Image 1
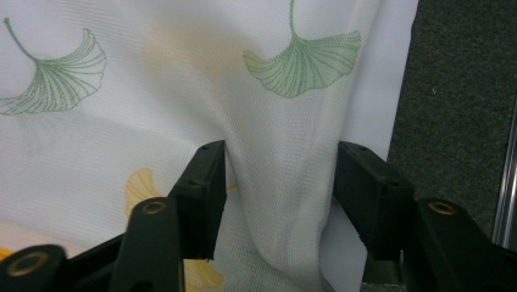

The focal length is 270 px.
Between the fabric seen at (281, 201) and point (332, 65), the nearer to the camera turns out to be the fabric seen at (281, 201).
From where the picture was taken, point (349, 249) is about 4.0 in away.
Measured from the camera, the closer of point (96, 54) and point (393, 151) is point (96, 54).
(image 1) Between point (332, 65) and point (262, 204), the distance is 2.9 in.
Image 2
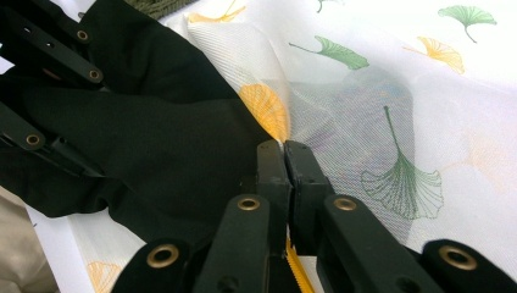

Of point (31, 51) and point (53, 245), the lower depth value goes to point (31, 51).
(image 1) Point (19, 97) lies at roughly 5.0 in from the camera.
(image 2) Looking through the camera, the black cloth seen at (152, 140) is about 5.7 in away.
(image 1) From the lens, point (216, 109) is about 4.0 in away.
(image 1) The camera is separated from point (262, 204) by 3.7 in.
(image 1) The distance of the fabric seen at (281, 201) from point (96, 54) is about 4.6 in.
